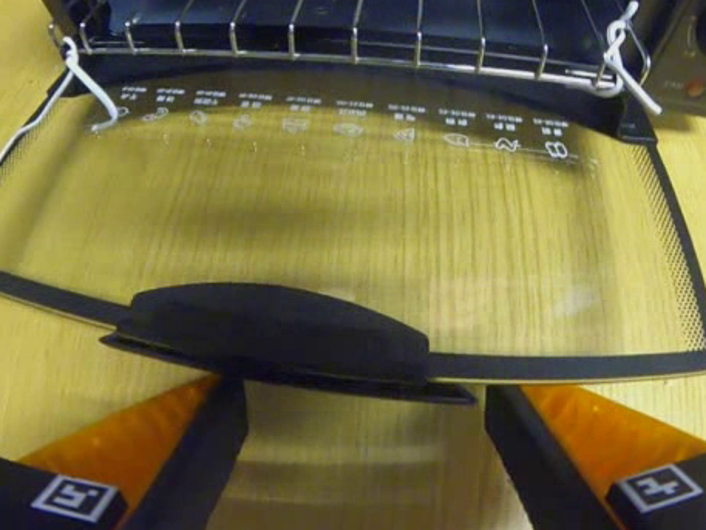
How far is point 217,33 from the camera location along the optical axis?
171mm

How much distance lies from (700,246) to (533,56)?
0.124 meters

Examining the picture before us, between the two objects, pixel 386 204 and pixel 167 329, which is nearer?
pixel 167 329

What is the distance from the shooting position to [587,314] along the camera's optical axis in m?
0.181

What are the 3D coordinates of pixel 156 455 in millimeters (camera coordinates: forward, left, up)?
(106, 46, -54)

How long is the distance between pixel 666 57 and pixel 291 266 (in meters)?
0.182

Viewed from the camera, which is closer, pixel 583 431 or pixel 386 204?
pixel 583 431

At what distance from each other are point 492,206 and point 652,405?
0.116 m

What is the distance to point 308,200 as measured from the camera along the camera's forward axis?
0.203m

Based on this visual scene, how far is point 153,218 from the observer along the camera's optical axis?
0.200m

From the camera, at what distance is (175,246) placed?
0.640ft

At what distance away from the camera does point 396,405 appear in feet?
0.566

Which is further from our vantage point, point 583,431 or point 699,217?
point 699,217

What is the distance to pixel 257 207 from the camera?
20.2 centimetres

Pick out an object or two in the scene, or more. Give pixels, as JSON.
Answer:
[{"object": "wire rack", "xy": [325, 16]}, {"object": "glass door", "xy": [325, 220]}]

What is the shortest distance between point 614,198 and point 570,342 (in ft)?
0.261

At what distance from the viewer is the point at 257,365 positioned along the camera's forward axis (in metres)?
0.136

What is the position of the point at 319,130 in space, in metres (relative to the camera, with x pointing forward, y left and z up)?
(0.217, 0.015, 0.068)
